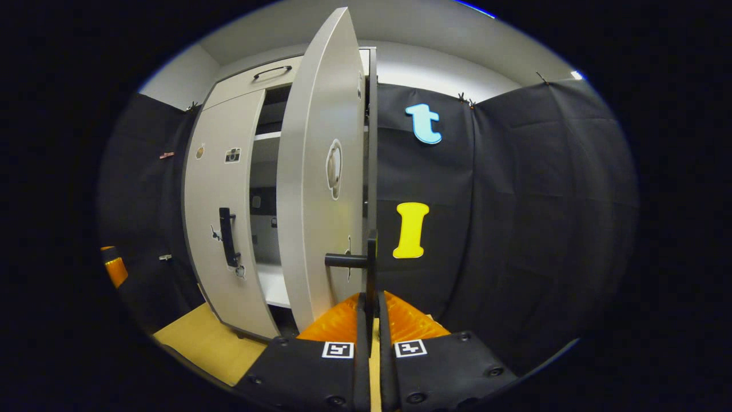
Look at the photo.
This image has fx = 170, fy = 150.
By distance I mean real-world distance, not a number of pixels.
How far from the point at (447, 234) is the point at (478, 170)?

Estimated: 15.3 in.

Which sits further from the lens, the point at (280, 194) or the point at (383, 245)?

The point at (383, 245) is further.

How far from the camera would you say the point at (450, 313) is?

About 30.9 in.

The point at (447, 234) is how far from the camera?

28.6 in.

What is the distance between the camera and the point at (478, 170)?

That's 25.6 in.

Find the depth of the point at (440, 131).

It's roughly 24.7 in from the lens.

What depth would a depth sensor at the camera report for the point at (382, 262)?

Close to 29.5 in.

